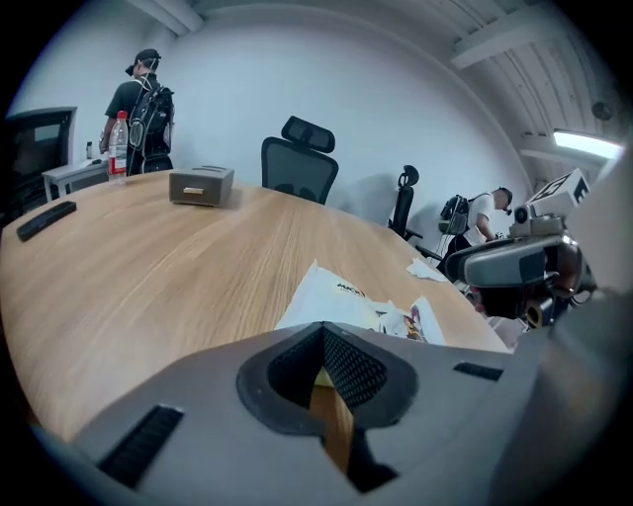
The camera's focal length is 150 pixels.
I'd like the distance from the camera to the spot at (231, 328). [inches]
The depth is 4 inches.
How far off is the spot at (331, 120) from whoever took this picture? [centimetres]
The depth is 108 centimetres.
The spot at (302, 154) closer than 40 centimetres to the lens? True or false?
false
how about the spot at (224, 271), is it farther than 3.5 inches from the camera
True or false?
true
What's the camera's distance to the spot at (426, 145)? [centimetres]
Depth: 117 centimetres.
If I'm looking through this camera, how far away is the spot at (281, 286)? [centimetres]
Maybe 17 centimetres.
